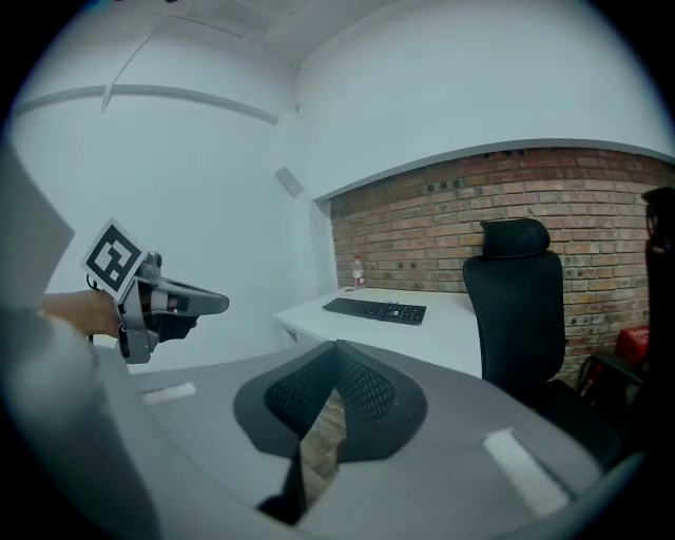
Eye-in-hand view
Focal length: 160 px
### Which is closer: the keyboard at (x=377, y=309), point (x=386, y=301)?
The keyboard at (x=377, y=309).

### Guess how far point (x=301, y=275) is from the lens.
116.9 centimetres.

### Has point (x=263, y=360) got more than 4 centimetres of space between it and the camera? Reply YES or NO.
YES.

